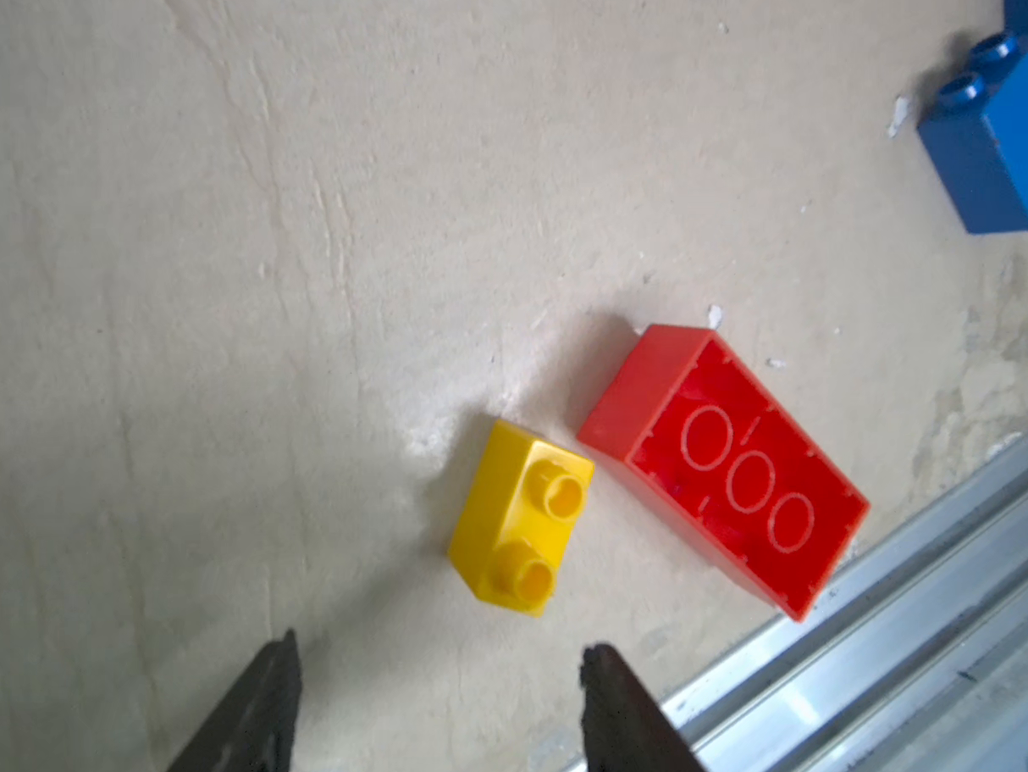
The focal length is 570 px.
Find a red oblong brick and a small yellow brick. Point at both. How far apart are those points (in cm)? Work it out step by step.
Red oblong brick: pixel (727, 469), depth ≈ 12.1 cm
Small yellow brick: pixel (520, 517), depth ≈ 11.2 cm
Difference across the image ≈ 4.6 cm
Depth difference = 12.1 − 11.2 = 0.9 cm
Distance = √(difference across the image² + depth difference²) = √(4.6² + 0.9²) = 4.7 cm
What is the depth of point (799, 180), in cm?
14.5
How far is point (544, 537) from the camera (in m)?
0.114
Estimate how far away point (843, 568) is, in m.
0.163
